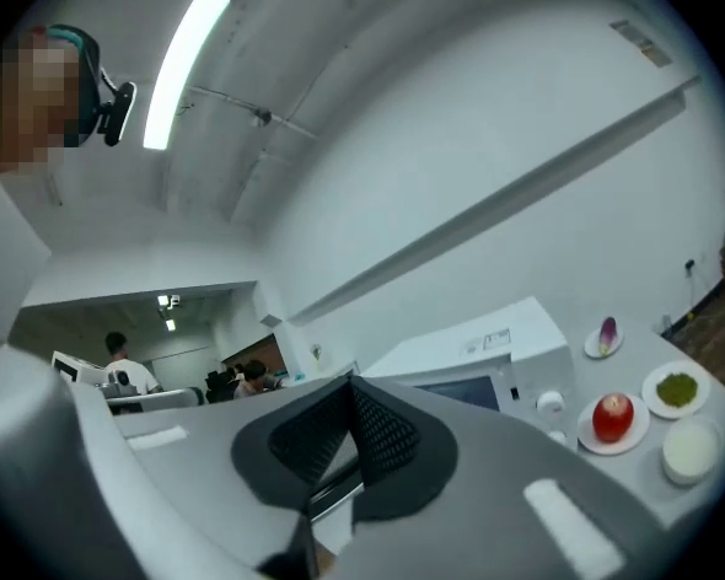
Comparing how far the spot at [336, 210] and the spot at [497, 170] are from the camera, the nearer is the spot at [497, 170].
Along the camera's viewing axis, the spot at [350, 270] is 5 feet out.
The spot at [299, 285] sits 7 feet from the camera.
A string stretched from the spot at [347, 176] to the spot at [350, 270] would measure 3 feet.
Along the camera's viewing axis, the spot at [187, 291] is 6 feet out.
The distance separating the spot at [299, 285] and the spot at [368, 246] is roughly 3 feet.
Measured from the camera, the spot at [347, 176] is 5 feet away.
